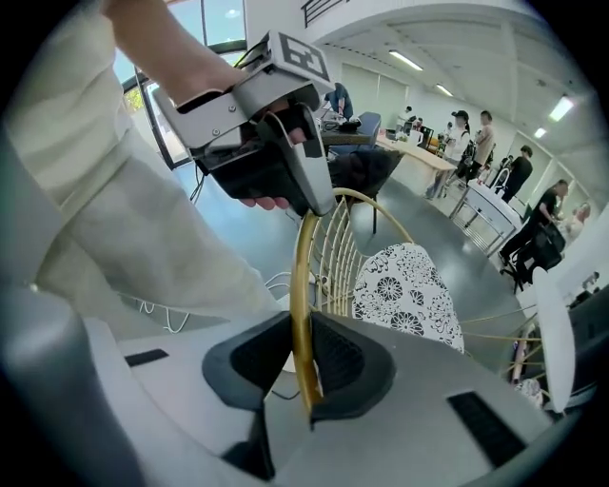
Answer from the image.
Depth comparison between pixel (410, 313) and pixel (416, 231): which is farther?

Pixel (416, 231)

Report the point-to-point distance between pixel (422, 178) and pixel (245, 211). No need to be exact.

~2.3 m

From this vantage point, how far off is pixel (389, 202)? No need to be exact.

~1.5 m

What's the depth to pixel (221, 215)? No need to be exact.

~1.5 m

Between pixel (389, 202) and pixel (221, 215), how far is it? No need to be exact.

~1.9 m

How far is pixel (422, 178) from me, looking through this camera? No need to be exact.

~1.5 m

